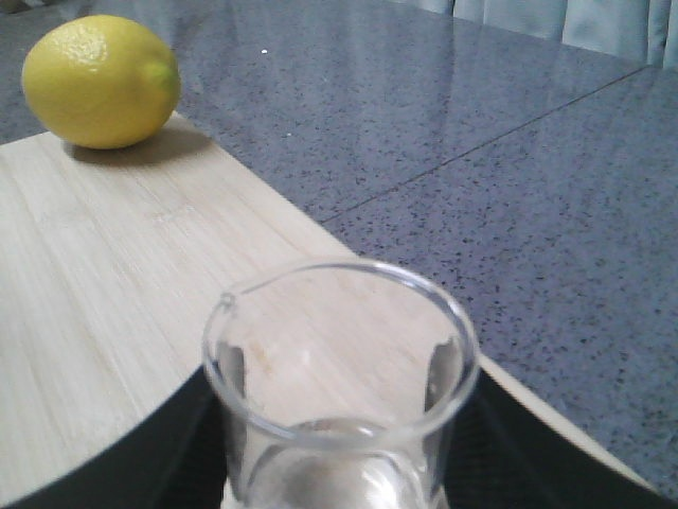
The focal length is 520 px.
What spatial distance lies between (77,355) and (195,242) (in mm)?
62

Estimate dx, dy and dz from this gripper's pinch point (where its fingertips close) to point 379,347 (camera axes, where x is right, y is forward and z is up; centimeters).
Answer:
(0.8, -0.1, 0.9)

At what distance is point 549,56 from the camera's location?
42.6cm

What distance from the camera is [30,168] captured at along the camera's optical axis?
0.860 feet

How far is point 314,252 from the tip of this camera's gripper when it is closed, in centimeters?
9.2

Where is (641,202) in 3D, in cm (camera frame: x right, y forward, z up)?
(14.5, 25.5, 2.0)

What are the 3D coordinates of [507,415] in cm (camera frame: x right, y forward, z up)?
(2.7, 8.6, -2.8)

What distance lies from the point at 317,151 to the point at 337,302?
0.212 m

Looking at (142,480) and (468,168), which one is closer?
(142,480)

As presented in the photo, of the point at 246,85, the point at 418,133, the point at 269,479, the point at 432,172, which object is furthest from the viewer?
the point at 246,85

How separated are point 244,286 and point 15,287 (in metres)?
0.086

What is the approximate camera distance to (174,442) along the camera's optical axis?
0.077 m

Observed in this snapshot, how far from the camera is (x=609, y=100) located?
353 mm

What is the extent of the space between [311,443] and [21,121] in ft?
1.218

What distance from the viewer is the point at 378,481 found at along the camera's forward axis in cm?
8.7

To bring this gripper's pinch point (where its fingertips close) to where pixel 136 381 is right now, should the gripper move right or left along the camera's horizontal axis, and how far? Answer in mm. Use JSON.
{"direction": "left", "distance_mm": 64}

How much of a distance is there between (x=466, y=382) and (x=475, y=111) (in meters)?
0.283

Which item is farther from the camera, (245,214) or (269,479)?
(245,214)

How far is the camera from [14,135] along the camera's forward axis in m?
0.339

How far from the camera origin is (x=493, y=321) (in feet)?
0.642

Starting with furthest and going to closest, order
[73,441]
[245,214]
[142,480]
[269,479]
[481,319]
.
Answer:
[245,214], [481,319], [73,441], [269,479], [142,480]

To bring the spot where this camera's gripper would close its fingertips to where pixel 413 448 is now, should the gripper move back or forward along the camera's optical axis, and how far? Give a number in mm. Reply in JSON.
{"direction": "back", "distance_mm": 33}

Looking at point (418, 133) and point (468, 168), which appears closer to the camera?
point (468, 168)

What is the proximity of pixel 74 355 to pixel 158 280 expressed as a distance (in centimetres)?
3.9

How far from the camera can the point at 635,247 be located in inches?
8.96

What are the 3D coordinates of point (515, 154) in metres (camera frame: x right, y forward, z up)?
(0.099, 0.298, 0.051)

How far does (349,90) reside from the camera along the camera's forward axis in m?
0.385
